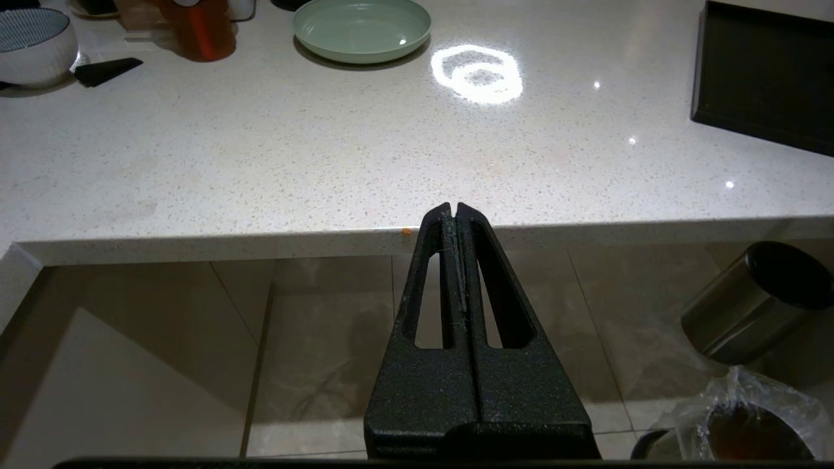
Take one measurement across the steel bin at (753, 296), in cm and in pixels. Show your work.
Physical span ≈ 22.2 cm
Edges: (732, 265), (782, 338)
Span in pixels = sqrt((782 - 732)^2 + (338 - 265)^2) = 88 px
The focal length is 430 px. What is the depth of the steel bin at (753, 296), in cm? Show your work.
Depth = focal length * physical span / span in pixels = 430 * 22.2 / 88 = 108.5 cm
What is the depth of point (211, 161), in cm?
44.6
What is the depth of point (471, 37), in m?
0.644
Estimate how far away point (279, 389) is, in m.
1.150
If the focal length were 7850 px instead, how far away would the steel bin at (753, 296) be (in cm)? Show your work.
Depth = focal length * physical span / span in pixels = 7850 * 22.2 / 88 = 1980.3 cm
